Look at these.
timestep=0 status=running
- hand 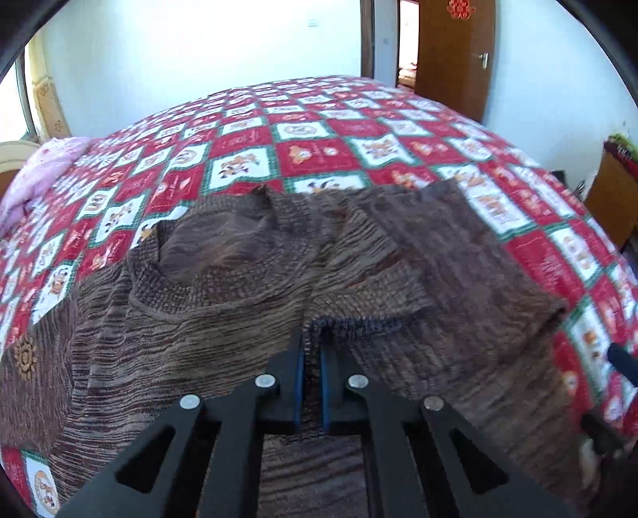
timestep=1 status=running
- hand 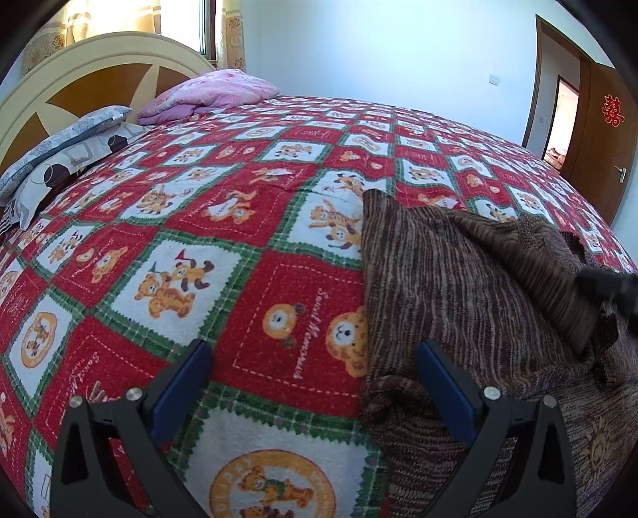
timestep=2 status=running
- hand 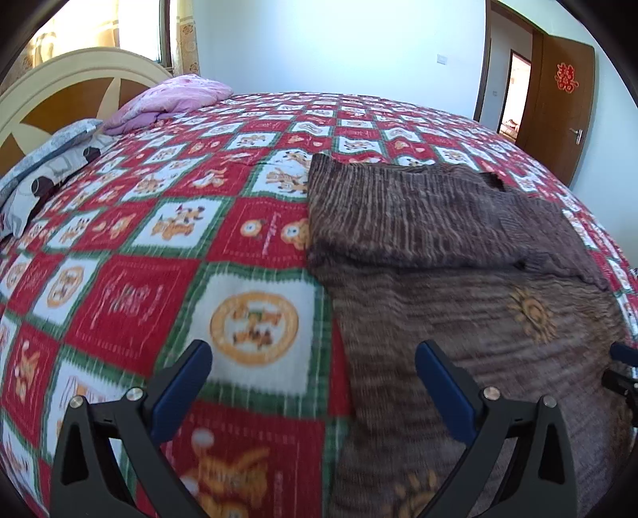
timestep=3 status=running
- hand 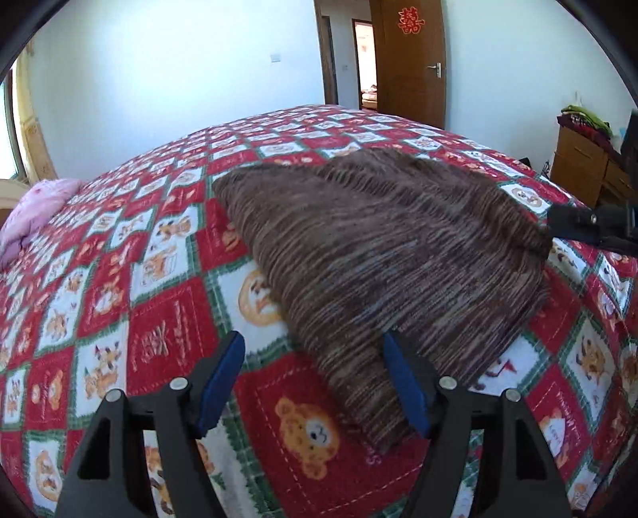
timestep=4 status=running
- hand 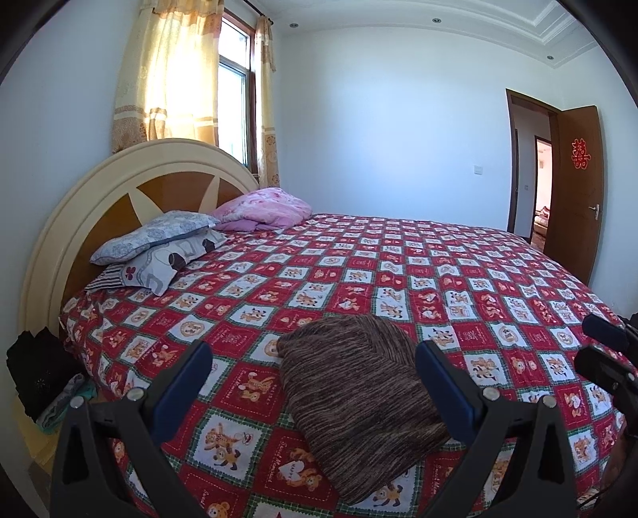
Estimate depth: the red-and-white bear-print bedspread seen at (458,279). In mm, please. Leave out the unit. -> 629
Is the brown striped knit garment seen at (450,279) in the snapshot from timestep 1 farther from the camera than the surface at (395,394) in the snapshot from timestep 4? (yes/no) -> no
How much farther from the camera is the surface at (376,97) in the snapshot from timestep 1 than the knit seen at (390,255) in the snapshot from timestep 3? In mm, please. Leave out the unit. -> 1391
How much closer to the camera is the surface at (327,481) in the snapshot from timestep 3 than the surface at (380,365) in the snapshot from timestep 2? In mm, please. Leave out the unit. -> 35
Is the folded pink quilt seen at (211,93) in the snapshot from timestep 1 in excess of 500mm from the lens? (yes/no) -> yes
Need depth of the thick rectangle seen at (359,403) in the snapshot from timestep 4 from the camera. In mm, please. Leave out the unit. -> 247
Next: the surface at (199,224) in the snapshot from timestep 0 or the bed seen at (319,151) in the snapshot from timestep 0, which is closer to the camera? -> surface at (199,224) in the snapshot from timestep 0
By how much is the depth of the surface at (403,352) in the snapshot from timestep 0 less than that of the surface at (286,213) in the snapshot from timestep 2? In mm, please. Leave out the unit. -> 92
